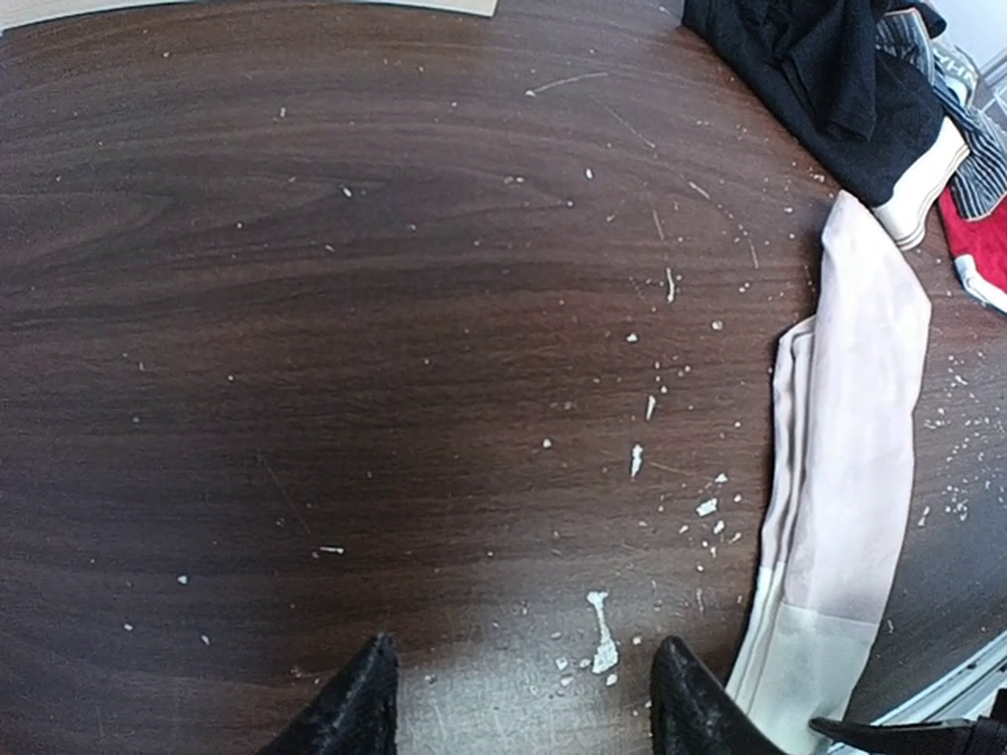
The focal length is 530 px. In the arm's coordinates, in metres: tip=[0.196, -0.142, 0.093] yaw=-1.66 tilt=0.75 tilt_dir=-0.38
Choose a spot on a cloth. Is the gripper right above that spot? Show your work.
Cloth: at (847, 378)
Where the gripper would land: (462, 608)
Error right in the picture: about 0.186 m
Error up in the picture: about 0.095 m
Picture right, in the arm's axes = (cos(yaw), sin(yaw)) = (cos(-1.66), sin(-1.66)) = (-0.089, -0.996)
Picture up, in the arm's axes = (-sin(yaw), cos(yaw)) = (0.996, -0.089)
Move = error right * picture right + error up * picture up = 0.186 * (-0.089, -0.996) + 0.095 * (0.996, -0.089) = (0.078, -0.194) m
Target = tip + move = (0.196, -0.142) + (0.078, -0.194) = (0.274, -0.336) m
Length of the move = sqrt(0.078^2 + (-0.194)^2) = 0.209 m
Lined up (within 0.02 m)? 0.209 >= 0.02, so no
